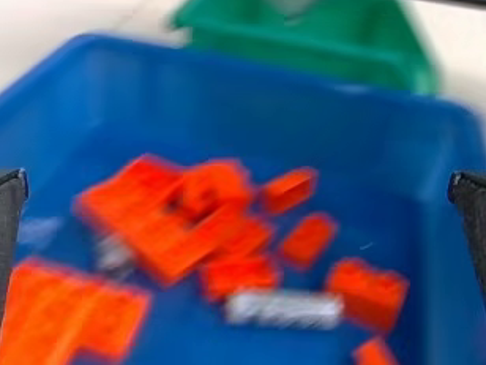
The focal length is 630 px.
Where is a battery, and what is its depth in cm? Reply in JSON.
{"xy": [306, 310], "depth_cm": 26.1}
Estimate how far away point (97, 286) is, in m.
0.263
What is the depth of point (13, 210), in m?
0.096
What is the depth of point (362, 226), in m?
0.327
